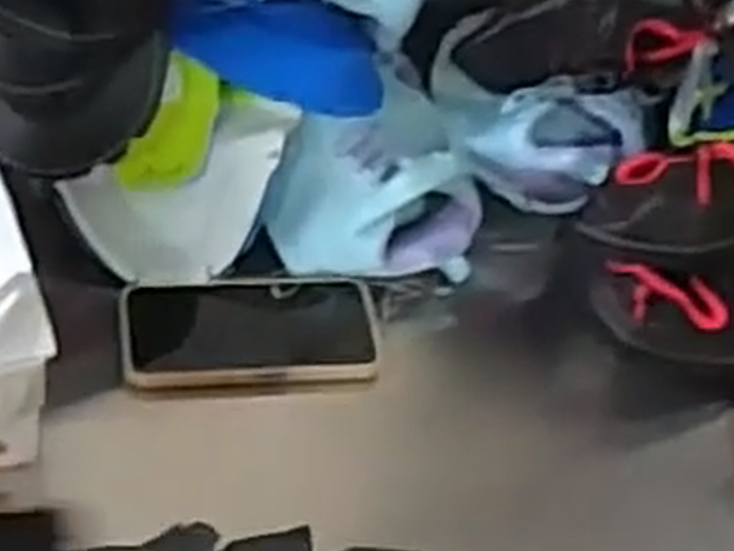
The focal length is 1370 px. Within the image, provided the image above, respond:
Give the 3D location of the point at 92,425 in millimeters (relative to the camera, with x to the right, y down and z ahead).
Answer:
(-178, 97, 877)

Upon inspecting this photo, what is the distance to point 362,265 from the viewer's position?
0.895 m

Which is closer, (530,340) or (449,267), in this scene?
(449,267)

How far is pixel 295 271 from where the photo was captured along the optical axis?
0.920 m

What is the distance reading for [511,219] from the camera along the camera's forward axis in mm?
997

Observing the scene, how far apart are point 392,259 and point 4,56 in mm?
276

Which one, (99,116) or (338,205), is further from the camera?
(338,205)

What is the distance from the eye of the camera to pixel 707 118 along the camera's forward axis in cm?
97.9

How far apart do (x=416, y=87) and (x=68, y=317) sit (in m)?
0.325

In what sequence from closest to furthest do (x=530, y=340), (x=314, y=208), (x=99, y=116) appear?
(x=99, y=116) < (x=314, y=208) < (x=530, y=340)

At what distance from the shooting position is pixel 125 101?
33.12 inches

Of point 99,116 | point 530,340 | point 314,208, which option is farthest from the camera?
point 530,340

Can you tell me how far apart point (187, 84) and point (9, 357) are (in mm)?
262

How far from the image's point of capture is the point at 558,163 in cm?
94.3

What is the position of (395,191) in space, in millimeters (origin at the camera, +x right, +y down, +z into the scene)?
(18, -54, 894)

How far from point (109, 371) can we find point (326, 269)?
162 mm

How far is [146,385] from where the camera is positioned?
846 millimetres

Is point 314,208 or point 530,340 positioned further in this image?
point 530,340

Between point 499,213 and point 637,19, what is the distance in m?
0.185

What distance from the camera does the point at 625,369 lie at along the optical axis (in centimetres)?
92.7

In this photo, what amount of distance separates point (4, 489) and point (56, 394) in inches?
2.73

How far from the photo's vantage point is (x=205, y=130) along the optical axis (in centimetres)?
90.6

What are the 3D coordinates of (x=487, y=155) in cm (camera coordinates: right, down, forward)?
(8.3, -8.4, 97.6)
